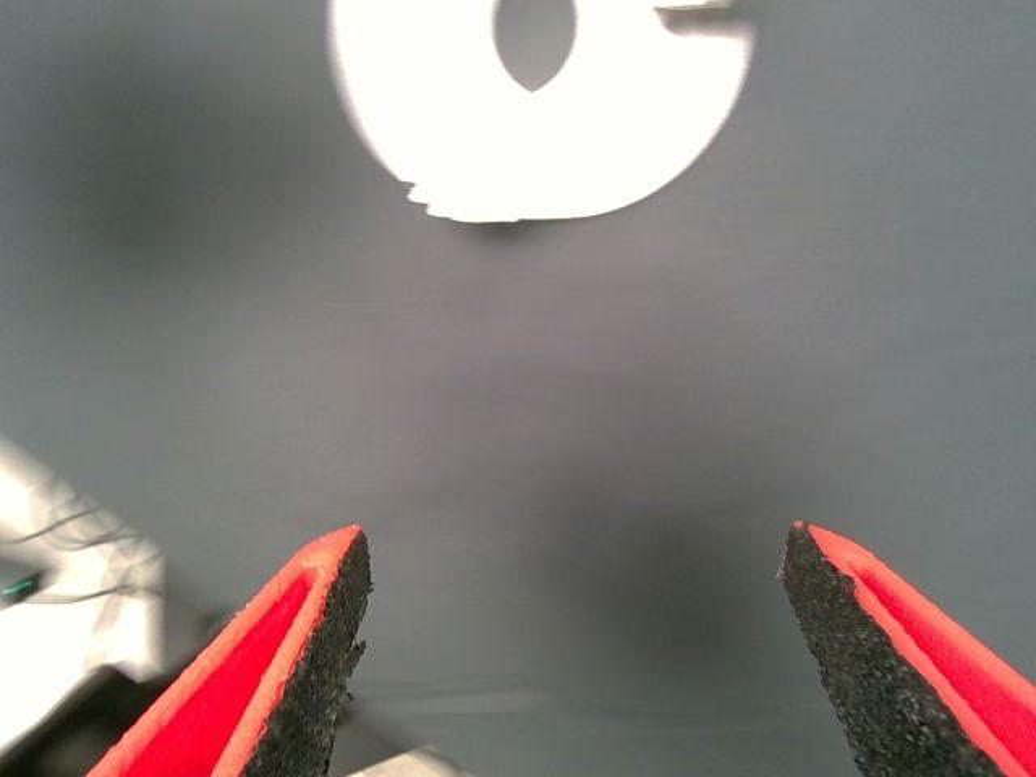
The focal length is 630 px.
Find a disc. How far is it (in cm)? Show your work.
Pixel: (534, 97)
Edges: (347, 111), (730, 111)
Apparent size = 730 - 347 = 383 px
Physical size ≈ 14.6 cm
Distance = focal length * physical size / apparent size = 630 * 14.6 / 383 = 24.0 cm
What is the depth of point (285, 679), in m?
0.066
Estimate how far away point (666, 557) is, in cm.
25.8
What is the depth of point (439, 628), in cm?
27.3
